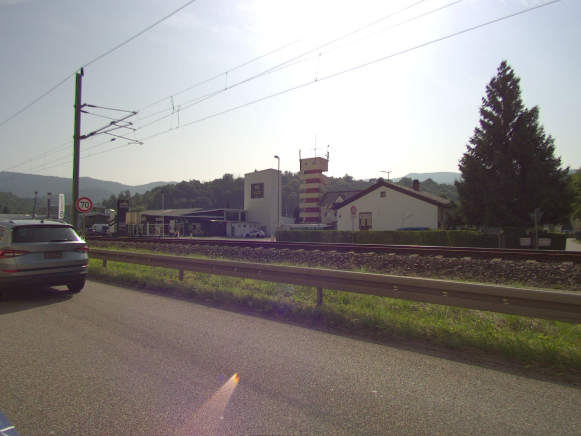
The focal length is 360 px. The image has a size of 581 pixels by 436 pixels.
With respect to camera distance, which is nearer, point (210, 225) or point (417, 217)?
point (417, 217)

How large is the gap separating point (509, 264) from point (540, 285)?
1.35 meters

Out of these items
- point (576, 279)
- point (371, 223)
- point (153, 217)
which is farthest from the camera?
point (153, 217)

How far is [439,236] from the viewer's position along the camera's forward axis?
2371 centimetres

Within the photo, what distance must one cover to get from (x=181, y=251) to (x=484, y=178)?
21980mm

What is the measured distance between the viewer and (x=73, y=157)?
18.9 meters

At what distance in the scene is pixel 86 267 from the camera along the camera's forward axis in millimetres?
6043

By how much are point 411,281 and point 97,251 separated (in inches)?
256

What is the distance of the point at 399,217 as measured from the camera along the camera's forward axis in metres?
32.2

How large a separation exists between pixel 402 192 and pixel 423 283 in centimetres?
2545

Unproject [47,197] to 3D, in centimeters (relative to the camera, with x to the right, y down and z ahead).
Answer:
(-5142, -429, 7323)

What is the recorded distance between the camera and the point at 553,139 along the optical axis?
26486 mm

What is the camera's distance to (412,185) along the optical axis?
3897 centimetres

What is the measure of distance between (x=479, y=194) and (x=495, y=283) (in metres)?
21.6

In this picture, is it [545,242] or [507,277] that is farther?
[545,242]

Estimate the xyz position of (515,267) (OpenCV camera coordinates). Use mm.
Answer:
(4697, 1005, 7965)

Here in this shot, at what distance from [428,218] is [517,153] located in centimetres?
772

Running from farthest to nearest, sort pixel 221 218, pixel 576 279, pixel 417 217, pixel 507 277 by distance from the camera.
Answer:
1. pixel 221 218
2. pixel 417 217
3. pixel 507 277
4. pixel 576 279

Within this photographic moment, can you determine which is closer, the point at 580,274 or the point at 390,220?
the point at 580,274

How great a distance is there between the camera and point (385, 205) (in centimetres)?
3300

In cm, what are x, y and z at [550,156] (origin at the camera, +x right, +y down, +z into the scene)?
(1757, -409, 2594)

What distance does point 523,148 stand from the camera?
84.7ft

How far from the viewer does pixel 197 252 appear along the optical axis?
1421 cm
